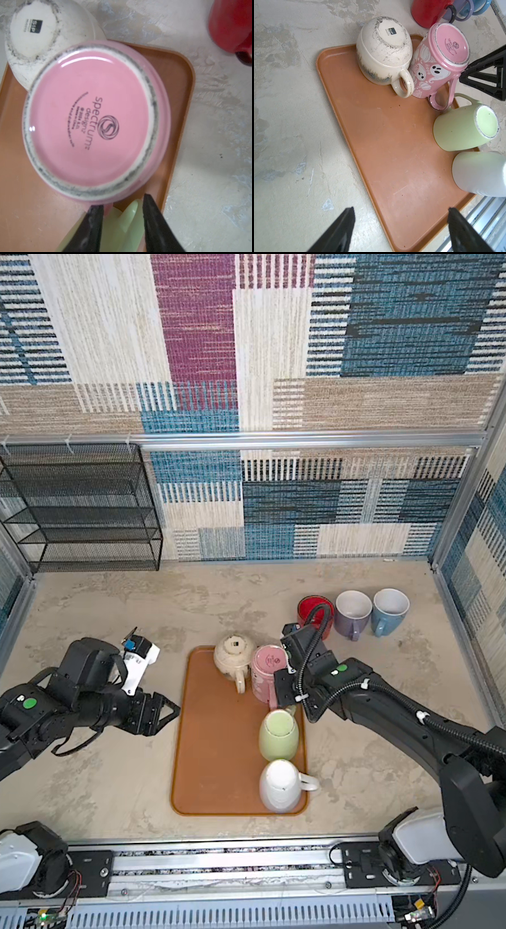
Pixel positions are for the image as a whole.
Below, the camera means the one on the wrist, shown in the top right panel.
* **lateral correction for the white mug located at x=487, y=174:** Right.
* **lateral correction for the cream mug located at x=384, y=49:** Left.
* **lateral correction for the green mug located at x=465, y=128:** Right.
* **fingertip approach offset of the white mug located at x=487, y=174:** 11.9 centimetres.
